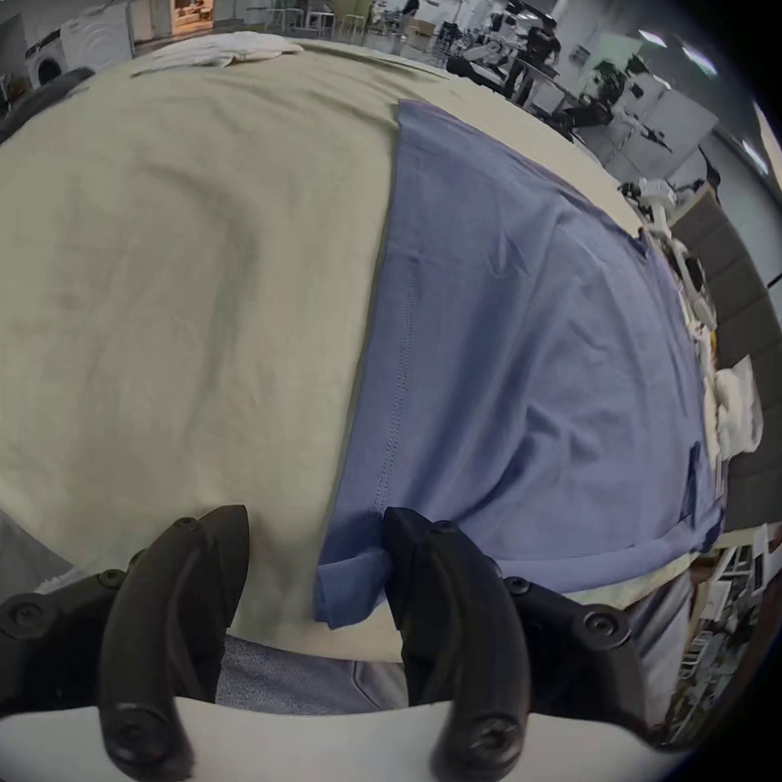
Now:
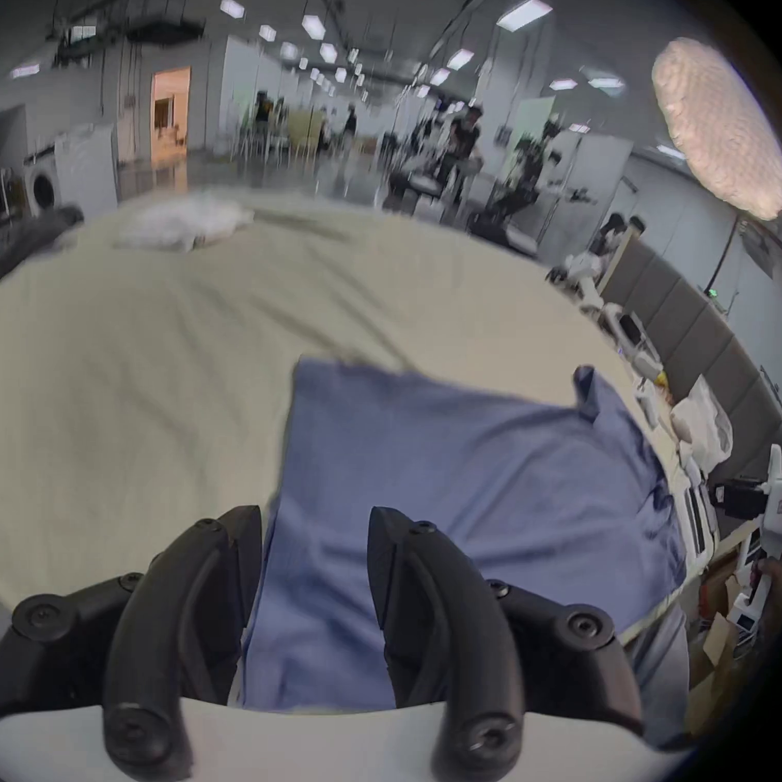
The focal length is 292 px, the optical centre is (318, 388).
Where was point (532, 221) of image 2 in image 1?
[600, 143]
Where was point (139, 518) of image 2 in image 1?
[120, 306]
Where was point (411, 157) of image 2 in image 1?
[475, 47]
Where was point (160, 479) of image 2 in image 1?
[163, 249]
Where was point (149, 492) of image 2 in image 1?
[142, 268]
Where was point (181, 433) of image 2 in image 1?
[204, 195]
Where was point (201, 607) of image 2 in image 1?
on the gripper
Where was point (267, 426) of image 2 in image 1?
[333, 192]
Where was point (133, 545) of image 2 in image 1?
[104, 348]
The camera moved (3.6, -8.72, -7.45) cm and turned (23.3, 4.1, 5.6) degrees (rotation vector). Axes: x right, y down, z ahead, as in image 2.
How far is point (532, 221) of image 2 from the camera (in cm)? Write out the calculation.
Match in image 1: (600, 143)
Lens distortion: too large to triangulate
Estimated depth ≈ 261.1 cm
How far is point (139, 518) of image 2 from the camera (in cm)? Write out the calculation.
Match in image 1: (120, 306)
Lens distortion: too large to triangulate
Estimated depth ≈ 19.4 cm
